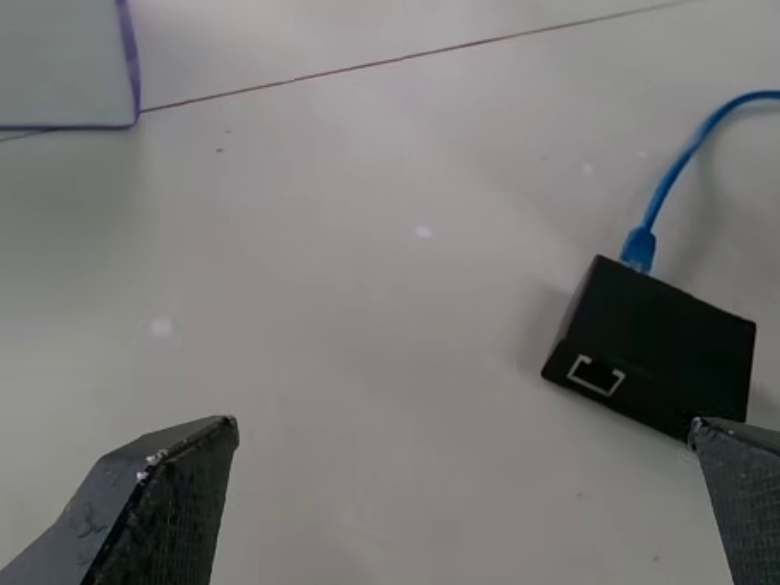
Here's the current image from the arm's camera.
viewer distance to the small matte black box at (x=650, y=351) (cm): 20
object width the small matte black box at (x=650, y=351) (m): 0.06
